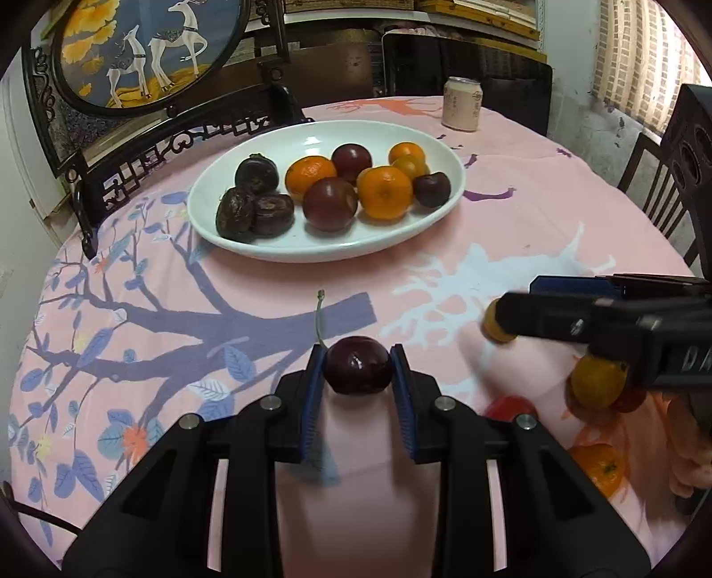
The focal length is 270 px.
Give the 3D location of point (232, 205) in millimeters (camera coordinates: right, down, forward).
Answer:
(-86, -57, 170)

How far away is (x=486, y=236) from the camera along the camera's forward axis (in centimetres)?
20.2

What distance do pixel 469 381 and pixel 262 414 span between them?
4.27 inches

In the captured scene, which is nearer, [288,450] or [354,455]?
[288,450]

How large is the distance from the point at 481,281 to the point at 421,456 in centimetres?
13.8

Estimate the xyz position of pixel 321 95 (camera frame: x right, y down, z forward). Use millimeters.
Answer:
(-140, -777, 894)

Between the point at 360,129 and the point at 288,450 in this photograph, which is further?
the point at 360,129

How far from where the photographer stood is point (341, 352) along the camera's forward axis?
103mm

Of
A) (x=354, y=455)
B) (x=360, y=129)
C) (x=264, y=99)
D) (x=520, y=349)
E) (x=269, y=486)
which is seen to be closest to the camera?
(x=269, y=486)

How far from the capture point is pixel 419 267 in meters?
0.184

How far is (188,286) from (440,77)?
8.617 feet

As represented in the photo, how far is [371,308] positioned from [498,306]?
7.9 centimetres

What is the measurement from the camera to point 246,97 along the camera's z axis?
1.064 ft

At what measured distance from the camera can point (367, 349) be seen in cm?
10.5

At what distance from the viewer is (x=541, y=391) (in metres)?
0.122

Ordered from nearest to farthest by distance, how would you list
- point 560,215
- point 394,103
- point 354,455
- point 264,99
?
1. point 354,455
2. point 560,215
3. point 264,99
4. point 394,103

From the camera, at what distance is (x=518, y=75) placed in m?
1.085

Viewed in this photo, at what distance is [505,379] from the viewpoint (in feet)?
0.427

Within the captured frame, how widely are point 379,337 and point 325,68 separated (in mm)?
1120

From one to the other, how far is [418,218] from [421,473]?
17.3 cm

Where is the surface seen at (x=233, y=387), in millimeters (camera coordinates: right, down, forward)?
(-67, 55, 134)

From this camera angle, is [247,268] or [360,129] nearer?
[247,268]

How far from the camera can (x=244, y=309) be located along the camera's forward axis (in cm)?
16.8
